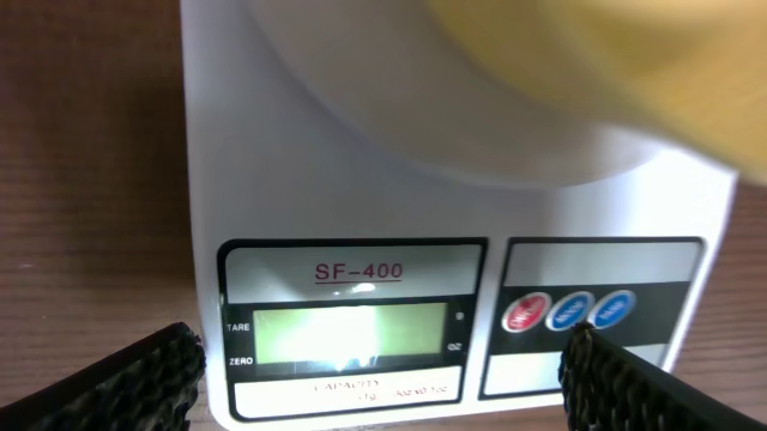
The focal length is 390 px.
Question: Someone directly in front of the camera, looking back at it, wants to face the pale yellow bowl at (651,65). Should they turn left or right?
Answer: left

Question: To centre the pale yellow bowl at (651,65) by extending the frame, which side should I extend, right or left?
Answer: right

